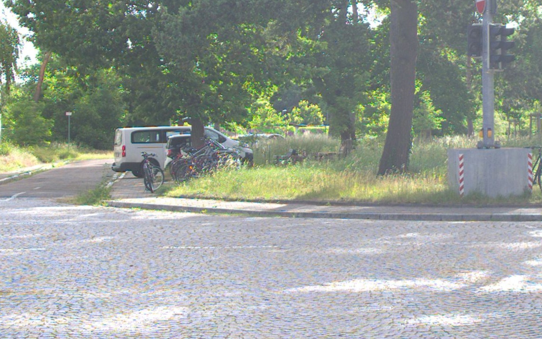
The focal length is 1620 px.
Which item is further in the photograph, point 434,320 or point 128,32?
point 128,32

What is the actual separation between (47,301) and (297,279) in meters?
2.99

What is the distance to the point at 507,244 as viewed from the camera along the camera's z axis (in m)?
21.2

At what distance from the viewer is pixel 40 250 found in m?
20.9

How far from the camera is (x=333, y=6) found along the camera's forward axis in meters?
34.8

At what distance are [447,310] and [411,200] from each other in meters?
17.7

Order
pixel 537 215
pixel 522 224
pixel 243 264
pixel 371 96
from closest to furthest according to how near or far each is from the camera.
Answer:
pixel 243 264 < pixel 522 224 < pixel 537 215 < pixel 371 96

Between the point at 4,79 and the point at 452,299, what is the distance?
50.4 metres

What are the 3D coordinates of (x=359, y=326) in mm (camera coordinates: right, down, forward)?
(690, 1207, 12582)

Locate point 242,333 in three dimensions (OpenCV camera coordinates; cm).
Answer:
(-21, 121, 1205)

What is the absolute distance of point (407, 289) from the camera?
1543cm

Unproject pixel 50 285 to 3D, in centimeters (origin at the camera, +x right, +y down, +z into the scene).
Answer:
(-215, 112, 1587)

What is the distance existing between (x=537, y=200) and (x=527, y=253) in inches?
435

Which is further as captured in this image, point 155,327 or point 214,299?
point 214,299

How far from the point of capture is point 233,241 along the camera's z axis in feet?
72.7

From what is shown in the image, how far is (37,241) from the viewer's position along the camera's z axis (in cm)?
2242

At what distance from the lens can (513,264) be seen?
1840 cm

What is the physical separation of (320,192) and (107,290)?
18.4 metres

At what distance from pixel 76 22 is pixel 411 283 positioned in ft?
118

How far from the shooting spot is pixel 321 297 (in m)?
14.6

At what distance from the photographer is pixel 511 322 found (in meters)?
12.8

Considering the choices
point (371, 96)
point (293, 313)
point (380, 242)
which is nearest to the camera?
point (293, 313)

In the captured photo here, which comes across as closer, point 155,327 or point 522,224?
point 155,327
